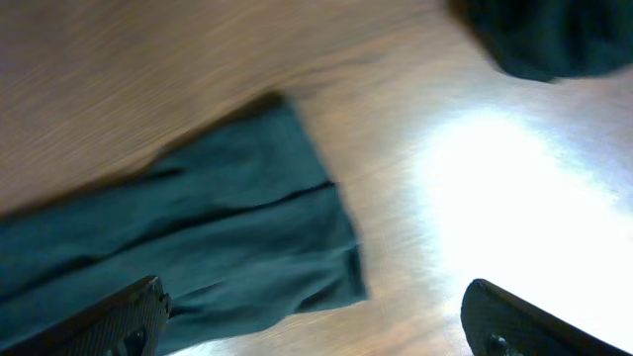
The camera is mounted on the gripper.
<question>From the brown wooden table at (148, 68), how far is the spot at (373, 121)?</question>
<answer>Approx. 16 centimeters</answer>
<question>Which is the more faraway one, the spot at (493, 255) or the brown wooden table at (148, 68)?</question>
<answer>The spot at (493, 255)</answer>
<question>camera to the spot at (393, 136) distance pls</question>
<answer>Approx. 24 centimeters</answer>
<question>Is the camera more than 43 centimeters away from the spot at (373, 121)? Reply YES or NO.</question>
<answer>NO</answer>
<question>For this image, is the spot at (155, 161) less than 31 centimeters away from the camera? Reply YES or NO.</question>
<answer>YES</answer>
<question>What's the straight distance from the spot at (446, 174) over to the spot at (493, 255)?</question>
<answer>Approx. 9 centimeters</answer>
